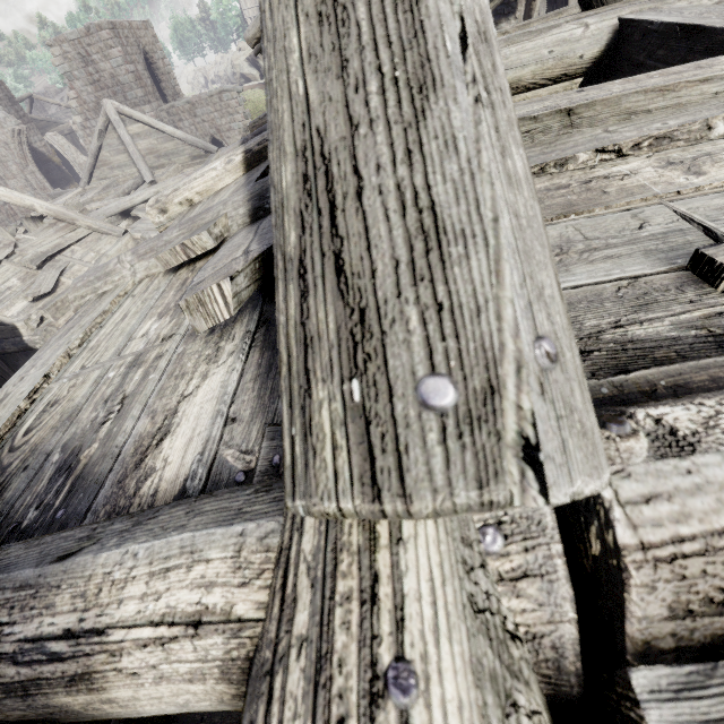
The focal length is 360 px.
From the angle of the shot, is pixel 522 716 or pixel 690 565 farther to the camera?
pixel 690 565

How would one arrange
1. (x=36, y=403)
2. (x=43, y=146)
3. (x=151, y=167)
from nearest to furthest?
1. (x=36, y=403)
2. (x=151, y=167)
3. (x=43, y=146)

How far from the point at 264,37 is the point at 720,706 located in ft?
3.56

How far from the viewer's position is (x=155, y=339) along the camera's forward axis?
67.7 inches

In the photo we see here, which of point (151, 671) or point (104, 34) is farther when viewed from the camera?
point (104, 34)

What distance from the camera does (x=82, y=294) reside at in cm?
271

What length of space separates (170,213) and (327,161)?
14.5 feet

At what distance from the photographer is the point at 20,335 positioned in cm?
957

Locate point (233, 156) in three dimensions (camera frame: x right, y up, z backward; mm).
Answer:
(-1336, 2137, -3768)

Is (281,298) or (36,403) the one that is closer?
(281,298)

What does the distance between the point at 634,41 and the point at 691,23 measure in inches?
24.5

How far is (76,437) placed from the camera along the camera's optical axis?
1.39 m

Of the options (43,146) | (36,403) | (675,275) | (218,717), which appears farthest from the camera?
(43,146)

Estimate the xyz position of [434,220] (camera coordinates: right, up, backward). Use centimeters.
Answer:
(8, 16, -41)

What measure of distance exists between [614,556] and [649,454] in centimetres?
14

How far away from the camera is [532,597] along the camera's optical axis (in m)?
0.44

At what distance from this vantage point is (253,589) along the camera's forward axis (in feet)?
1.84

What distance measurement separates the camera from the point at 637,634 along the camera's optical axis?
42cm

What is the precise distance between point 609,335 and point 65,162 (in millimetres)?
52025

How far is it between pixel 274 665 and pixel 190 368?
1.15 metres

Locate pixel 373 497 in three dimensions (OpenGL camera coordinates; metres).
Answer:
(0.01, -0.14, -0.37)

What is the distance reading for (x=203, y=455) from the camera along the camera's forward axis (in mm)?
1019

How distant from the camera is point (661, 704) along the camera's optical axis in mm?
346
